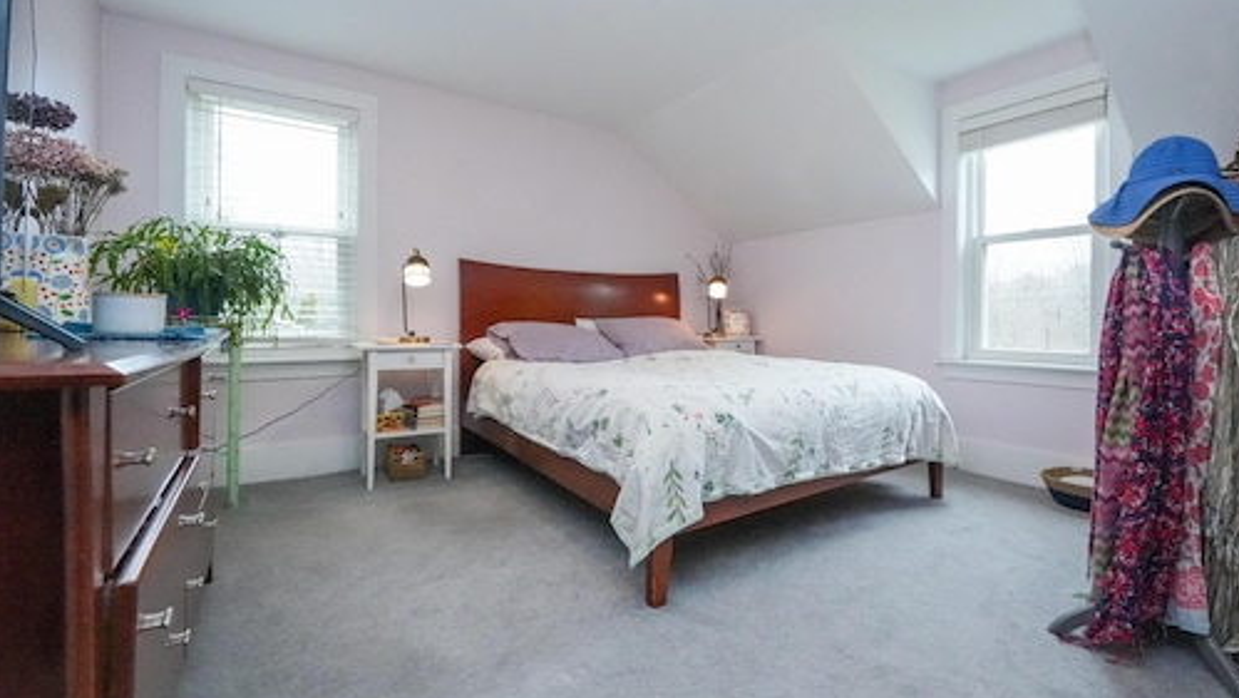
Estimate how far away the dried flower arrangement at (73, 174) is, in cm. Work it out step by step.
Edge pixels: (58, 99), (58, 234)
Physical span ≈ 31.3 cm
Span in the image = 234 - 99 = 135 px
Focal length ≈ 590 px
Depth = focal length · physical span / span in the image = 590 · 31.3 / 135 = 136.8 cm
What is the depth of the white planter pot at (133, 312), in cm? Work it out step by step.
Edge pixels: (92, 312), (166, 315)
Physical span ≈ 16.0 cm
Span in the image = √((166 - 92)² + (315 - 312)²) = 74 px
Depth = focal length · physical span / span in the image = 590 · 16.0 / 74 = 127.6 cm
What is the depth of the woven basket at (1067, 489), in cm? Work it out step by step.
Edge pixels: (1040, 477), (1093, 477)
Physical span ≈ 25.6 cm
Span in the image = 1093 - 1040 = 53 px
Depth = focal length · physical span / span in the image = 590 · 25.6 / 53 = 285.0 cm
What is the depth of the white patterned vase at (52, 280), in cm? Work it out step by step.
Edge pixels: (58, 234), (58, 324)
Physical span ≈ 19.7 cm
Span in the image = 324 - 234 = 90 px
Depth = focal length · physical span / span in the image = 590 · 19.7 / 90 = 129.1 cm
